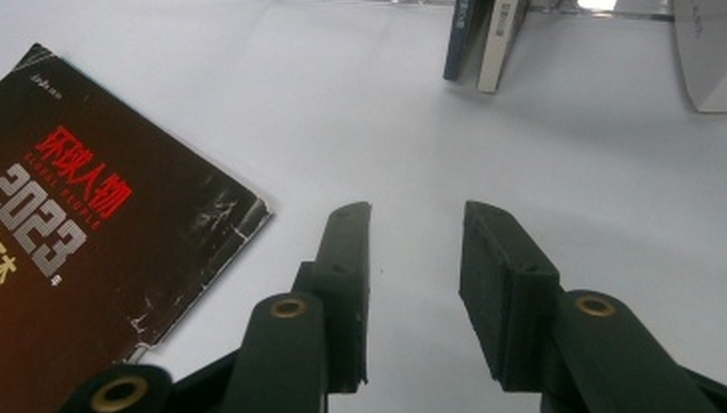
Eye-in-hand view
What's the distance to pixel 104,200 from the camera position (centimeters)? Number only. 20.0
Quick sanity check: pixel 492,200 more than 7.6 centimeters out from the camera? Yes.
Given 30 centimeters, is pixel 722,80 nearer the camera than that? Yes.
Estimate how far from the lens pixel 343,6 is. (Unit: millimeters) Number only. 229
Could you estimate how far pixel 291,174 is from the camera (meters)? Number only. 0.183
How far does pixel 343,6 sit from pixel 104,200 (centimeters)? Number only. 15.1
